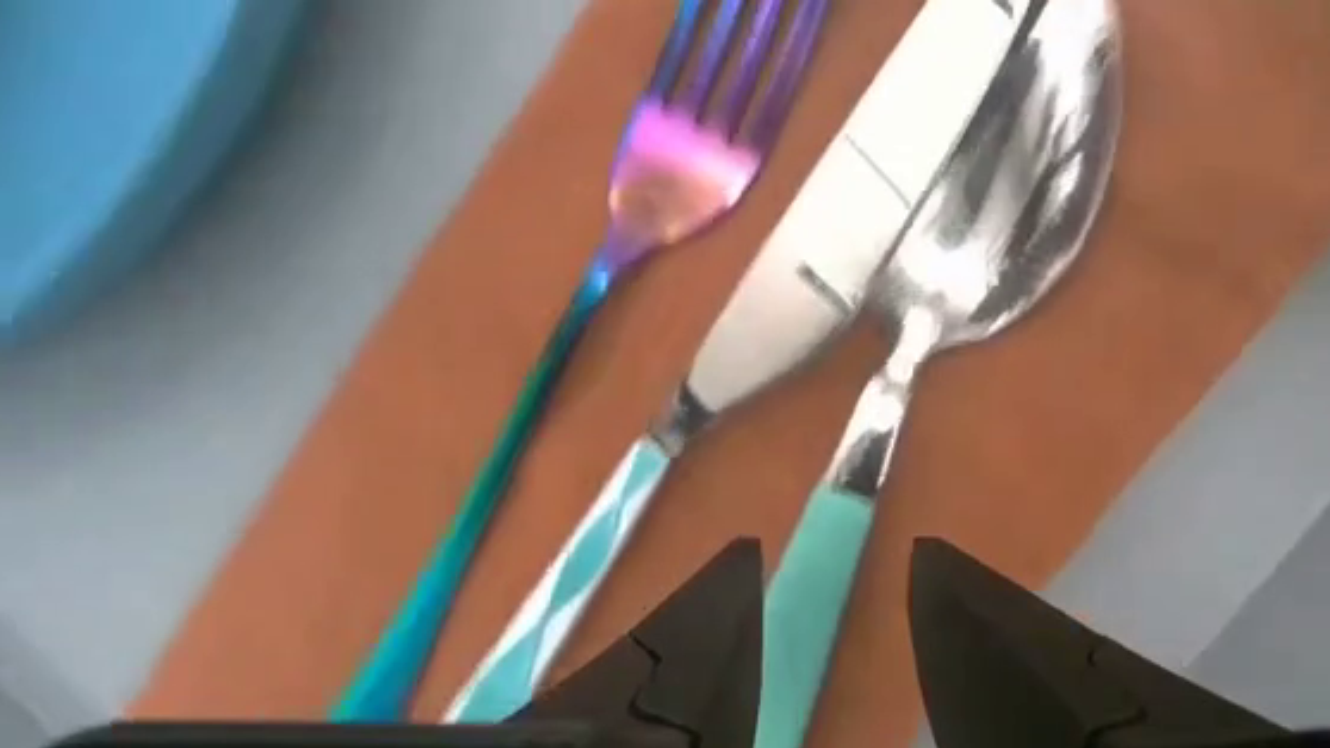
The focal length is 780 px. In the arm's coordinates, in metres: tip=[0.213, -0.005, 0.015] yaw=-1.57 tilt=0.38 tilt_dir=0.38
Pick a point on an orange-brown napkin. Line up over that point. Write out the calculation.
Orange-brown napkin: pixel (1288, 103)
Where the gripper would land: (843, 547)
Error right in the picture ≈ 0.066 m
Error up in the picture ≈ 0.068 m
Picture right, in the arm's axes = (cos(yaw), sin(yaw)) = (cos(-1.57), sin(-1.57)) = (0.001, -1.000)
Picture up, in the arm's axes = (-sin(yaw), cos(yaw)) = (1.000, 0.001)
Move = error right × picture right + error up × picture up = 0.066 × (0.001, -1.000) + 0.068 × (1.000, 0.001) = (0.068, -0.066) m
Target = tip + move = (0.213, -0.005) + (0.068, -0.066) = (0.281, -0.071) m
Distance to move = √(0.068² + (-0.066)²) = 0.095 m
Already lined up (within 0.02 m)? 0.095 ≥ 0.02, so no
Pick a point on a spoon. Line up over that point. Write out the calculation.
Spoon: pixel (995, 229)
Where the gripper would land: (843, 547)
Error right in the picture ≈ 0.024 m
Error up in the picture ≈ 0.052 m
Picture right, in the arm's axes = (cos(yaw), sin(yaw)) = (cos(-1.57), sin(-1.57)) = (0.001, -1.000)
Picture up, in the arm's axes = (-sin(yaw), cos(yaw)) = (1.000, 0.001)
Move = error right × picture right + error up × picture up = 0.024 × (0.001, -1.000) + 0.052 × (1.000, 0.001) = (0.052, -0.024) m
Target = tip + move = (0.213, -0.005) + (0.052, -0.024) = (0.265, -0.029) m
Distance to move = √(0.052² + (-0.024)²) = 0.057 m
Already lined up (within 0.02 m)? 0.057 ≥ 0.02, so no
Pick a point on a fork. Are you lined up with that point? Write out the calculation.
Fork: pixel (699, 139)
Where the gripper would land: (843, 547)
Error right in the picture ≈ -0.025 m
Error up in the picture ≈ 0.069 m
Picture right, in the arm's axes = (cos(yaw), sin(yaw)) = (cos(-1.57), sin(-1.57)) = (0.001, -1.000)
Picture up, in the arm's axes = (-sin(yaw), cos(yaw)) = (1.000, 0.001)
Move = error right × picture right + error up × picture up = -0.025 × (0.001, -1.000) + 0.069 × (1.000, 0.001) = (0.069, 0.025) m
Target = tip + move = (0.213, -0.005) + (0.069, 0.025) = (0.282, 0.020) m
Distance to move = √(0.069² + 0.025²) = 0.073 m
Lined up (within 0.02 m)? 0.073 ≥ 0.02, so no
